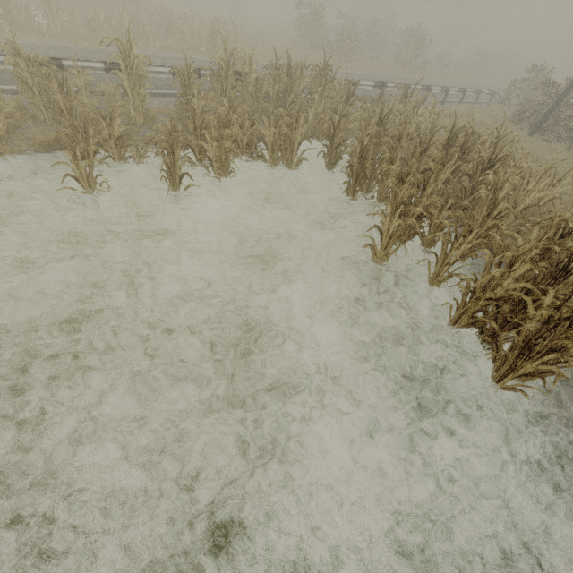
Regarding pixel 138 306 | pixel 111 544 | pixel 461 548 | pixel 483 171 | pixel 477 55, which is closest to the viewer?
pixel 111 544

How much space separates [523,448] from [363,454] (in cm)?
202

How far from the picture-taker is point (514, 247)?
6062 mm

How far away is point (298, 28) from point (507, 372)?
109 feet

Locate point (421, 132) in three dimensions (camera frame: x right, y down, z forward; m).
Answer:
(4.14, -4.71, 8.80)

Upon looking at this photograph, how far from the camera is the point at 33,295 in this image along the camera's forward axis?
14.6ft

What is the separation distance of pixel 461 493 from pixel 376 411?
3.80 ft

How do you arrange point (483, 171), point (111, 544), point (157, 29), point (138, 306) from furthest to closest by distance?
1. point (157, 29)
2. point (483, 171)
3. point (138, 306)
4. point (111, 544)

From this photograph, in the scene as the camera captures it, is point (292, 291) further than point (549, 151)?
No

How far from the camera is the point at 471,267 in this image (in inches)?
236

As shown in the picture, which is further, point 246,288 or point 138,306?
point 246,288

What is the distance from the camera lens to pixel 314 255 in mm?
5949

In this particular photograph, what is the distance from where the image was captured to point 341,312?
16.1 ft

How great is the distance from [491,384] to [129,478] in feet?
15.2

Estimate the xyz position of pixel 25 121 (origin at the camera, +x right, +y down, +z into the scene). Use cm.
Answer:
(-636, -402, 698)

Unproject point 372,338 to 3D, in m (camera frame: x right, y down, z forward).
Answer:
(1.38, 0.84, 4.57)

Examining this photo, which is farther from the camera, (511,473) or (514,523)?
(511,473)

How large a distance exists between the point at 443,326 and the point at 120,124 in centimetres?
844

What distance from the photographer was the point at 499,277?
3.76 metres

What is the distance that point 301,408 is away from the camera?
371 centimetres

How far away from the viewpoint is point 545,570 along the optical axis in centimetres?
276
